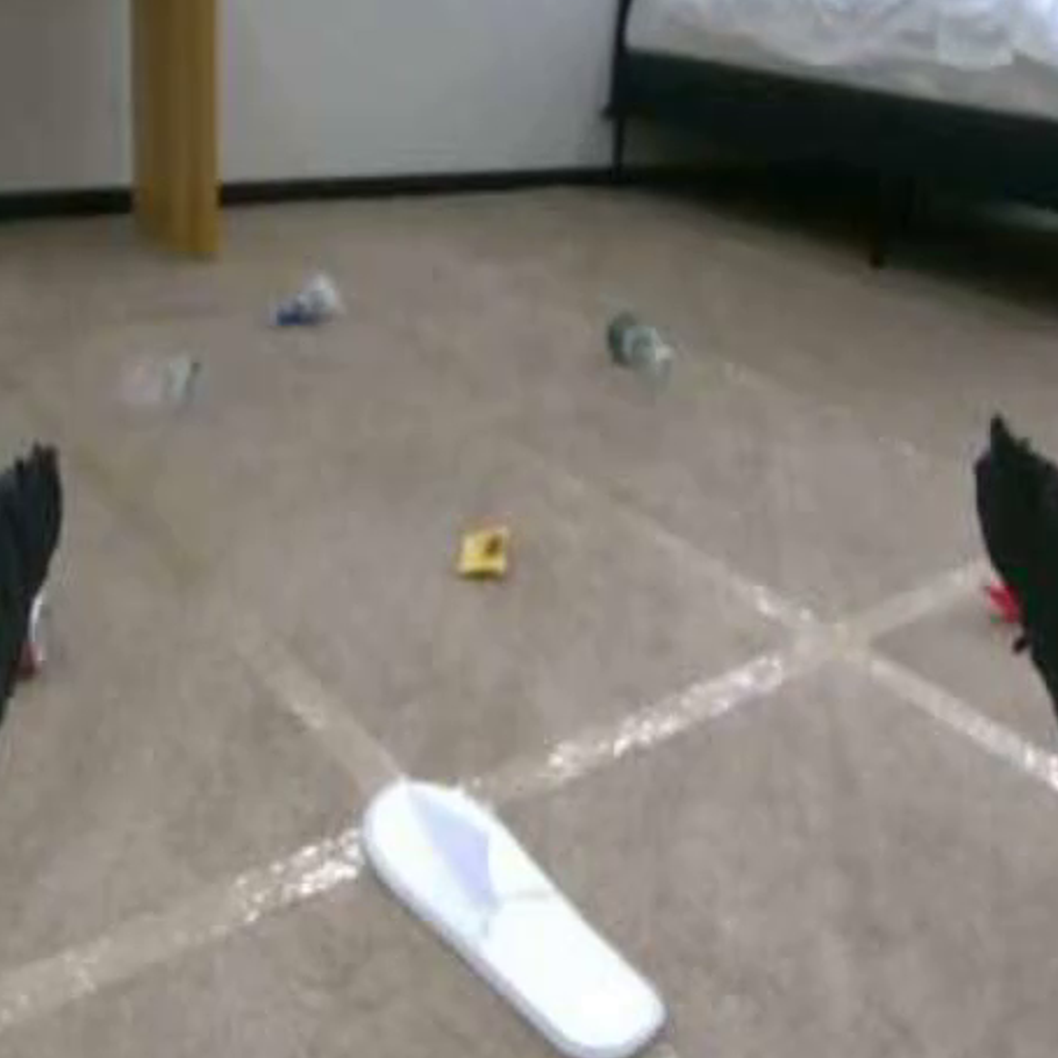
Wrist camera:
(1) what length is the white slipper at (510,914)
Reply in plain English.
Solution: That's around 275 mm.
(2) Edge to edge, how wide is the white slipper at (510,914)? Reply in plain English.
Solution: 90 mm
